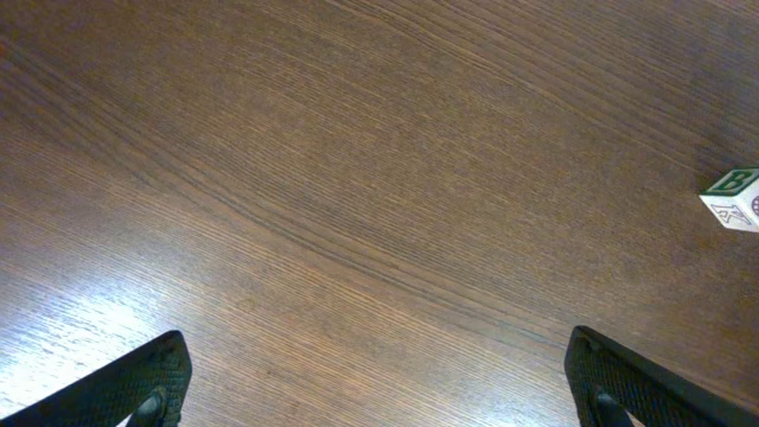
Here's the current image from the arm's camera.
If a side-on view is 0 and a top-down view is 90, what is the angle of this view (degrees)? 86
